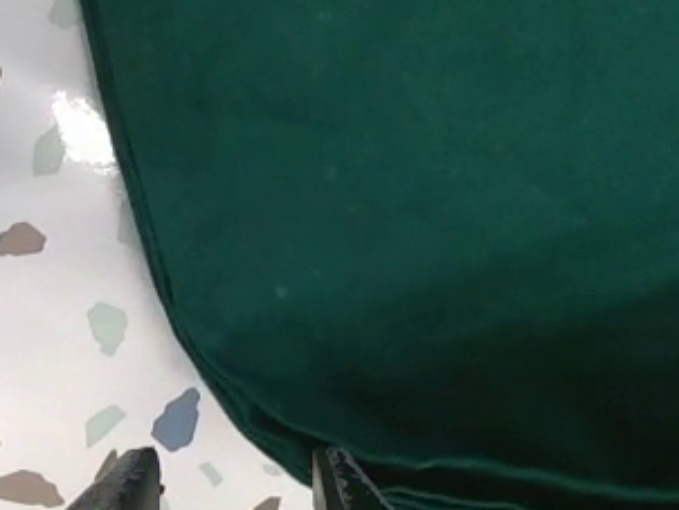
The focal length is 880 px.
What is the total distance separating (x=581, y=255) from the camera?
0.251m

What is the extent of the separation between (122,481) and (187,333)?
94 millimetres

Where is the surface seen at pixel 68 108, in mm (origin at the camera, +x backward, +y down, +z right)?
(-177, -30, -55)

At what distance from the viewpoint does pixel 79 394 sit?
21.5 cm

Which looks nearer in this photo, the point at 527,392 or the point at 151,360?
the point at 151,360

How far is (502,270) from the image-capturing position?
243 mm

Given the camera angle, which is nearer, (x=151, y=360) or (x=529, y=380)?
(x=151, y=360)

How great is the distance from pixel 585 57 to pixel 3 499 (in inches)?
7.29

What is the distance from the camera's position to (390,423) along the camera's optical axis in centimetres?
25.9

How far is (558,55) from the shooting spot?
0.699ft

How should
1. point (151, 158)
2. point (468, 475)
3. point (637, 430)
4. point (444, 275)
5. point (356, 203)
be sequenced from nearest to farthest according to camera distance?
point (151, 158)
point (356, 203)
point (444, 275)
point (468, 475)
point (637, 430)

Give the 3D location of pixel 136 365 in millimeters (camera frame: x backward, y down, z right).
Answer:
(-216, 28, -51)

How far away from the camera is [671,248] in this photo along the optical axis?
0.262 meters

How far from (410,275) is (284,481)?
7.6 cm

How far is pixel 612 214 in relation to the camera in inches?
9.71

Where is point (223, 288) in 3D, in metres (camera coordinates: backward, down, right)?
(-0.213, 0.008, -0.028)

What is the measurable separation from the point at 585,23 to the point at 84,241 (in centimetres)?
12.6

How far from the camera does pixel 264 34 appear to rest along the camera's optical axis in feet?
0.603

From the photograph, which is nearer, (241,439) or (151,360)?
(151,360)

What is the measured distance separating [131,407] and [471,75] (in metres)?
0.118

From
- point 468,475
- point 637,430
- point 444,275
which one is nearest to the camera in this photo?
point 444,275

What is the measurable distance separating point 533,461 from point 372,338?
3.57 inches

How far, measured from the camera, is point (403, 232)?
0.734 ft
